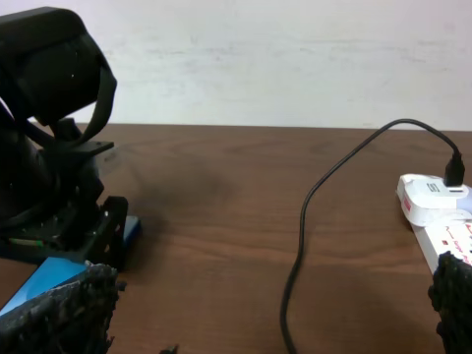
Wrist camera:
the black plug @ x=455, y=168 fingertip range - 12.0 inches.
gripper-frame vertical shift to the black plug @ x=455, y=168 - 2.2 inches down.
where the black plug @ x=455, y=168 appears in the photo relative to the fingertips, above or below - Above.
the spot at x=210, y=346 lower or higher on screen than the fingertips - Lower.
